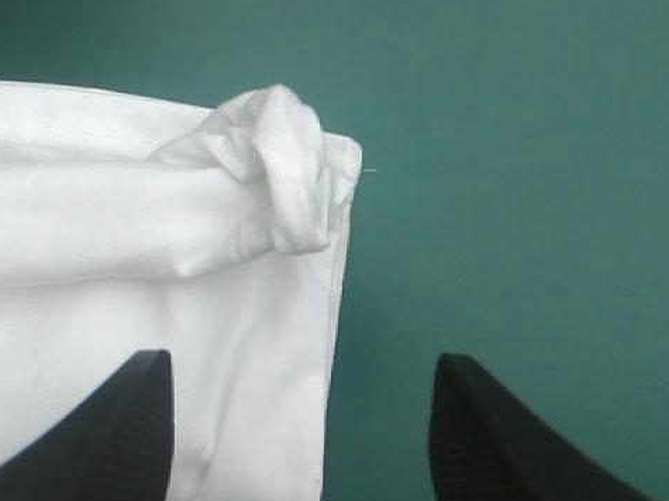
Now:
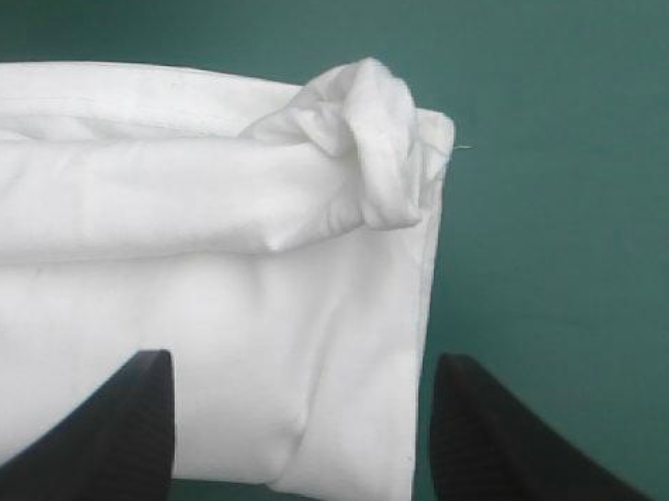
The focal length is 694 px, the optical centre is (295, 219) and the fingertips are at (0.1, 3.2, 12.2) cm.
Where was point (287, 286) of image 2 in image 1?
[195, 312]
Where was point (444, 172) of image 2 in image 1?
[352, 196]
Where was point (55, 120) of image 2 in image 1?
out of view
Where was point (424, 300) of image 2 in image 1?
[333, 322]
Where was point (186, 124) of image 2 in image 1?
[92, 146]
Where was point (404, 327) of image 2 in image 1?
[313, 349]
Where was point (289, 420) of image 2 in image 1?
[197, 447]
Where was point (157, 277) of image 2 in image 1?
[57, 307]
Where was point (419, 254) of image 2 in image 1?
[327, 276]
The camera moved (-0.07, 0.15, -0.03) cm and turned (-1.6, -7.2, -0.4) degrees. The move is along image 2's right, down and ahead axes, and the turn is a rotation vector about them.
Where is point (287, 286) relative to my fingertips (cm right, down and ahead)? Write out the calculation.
Same point in image 1: (195, 312)
Lens distortion: small
Corrected for the turn = (195, 312) rotated by (1.6, 7.2, 0.4) degrees = (283, 291)
Parallax in y = 291 − 286 = 5 px, too small to triangulate
Depth by eye ≈ 24.0 cm
Right of the camera = (x − centre x) × depth ÷ focal length = (287 − 295) × 24.0 ÷ 694 = -0.3 cm
Down from the camera = (y − centre y) × depth ÷ focal length = (286 − 219) × 24.0 ÷ 694 = 2.3 cm
Offset = (right, down, depth) − fingertips = (-0.3, 2.3, 24.0) − (0.1, 3.2, 12.2) = (-0.4, -0.9, 11.8) cm
Is that point where the fingertips would close? no
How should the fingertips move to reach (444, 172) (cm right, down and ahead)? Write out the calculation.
Same point in image 1: (352, 196)
Lens distortion: small
Corrected for the turn = (352, 196) rotated by (1.6, 7.2, 0.4) degrees = (442, 177)
Parallax in y = 177 − 172 = 5 px, too small to triangulate
Depth by eye ≈ 25.1 cm
Right of the camera = (x − centre x) × depth ÷ focal length = (444 − 295) × 25.1 ÷ 694 = 5.4 cm
Down from the camera = (y − centre y) × depth ÷ focal length = (172 − 219) × 25.1 ÷ 694 = -1.7 cm
Offset = (right, down, depth) − fingertips = (5.4, -1.7, 25.1) − (0.1, 3.2, 12.2) = (5.3, -4.9, 12.9) cm
Is that point where the fingertips would close? no
